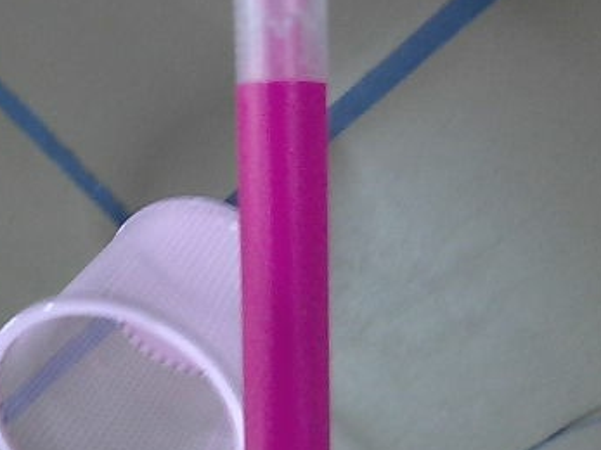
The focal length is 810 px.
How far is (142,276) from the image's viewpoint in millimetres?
248

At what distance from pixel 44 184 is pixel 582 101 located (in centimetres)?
20.6

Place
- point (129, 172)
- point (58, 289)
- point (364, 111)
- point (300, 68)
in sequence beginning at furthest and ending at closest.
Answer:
point (58, 289)
point (129, 172)
point (364, 111)
point (300, 68)

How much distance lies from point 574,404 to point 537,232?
74 millimetres

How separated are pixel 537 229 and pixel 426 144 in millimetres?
50

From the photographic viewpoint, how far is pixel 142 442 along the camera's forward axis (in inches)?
11.48

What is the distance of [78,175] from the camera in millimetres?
323

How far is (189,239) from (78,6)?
0.098 metres

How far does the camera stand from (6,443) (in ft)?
0.829

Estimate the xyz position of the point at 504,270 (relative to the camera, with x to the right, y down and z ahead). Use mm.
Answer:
(75, 17, 305)

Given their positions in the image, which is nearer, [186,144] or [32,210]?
[186,144]

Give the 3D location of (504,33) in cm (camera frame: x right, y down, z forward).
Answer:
(6.6, -6.2, 27.4)

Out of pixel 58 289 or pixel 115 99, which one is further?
pixel 58 289

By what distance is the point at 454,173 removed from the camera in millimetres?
294

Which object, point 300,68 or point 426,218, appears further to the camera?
point 426,218

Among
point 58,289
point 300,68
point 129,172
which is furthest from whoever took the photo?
point 58,289

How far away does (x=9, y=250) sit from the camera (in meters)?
0.343

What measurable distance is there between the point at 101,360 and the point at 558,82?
19.5cm

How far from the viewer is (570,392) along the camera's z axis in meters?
0.318

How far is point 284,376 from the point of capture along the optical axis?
133mm

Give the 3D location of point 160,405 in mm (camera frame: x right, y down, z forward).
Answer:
(-55, 72, 313)

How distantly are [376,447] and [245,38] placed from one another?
0.829 feet

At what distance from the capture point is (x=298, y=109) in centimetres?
12.9
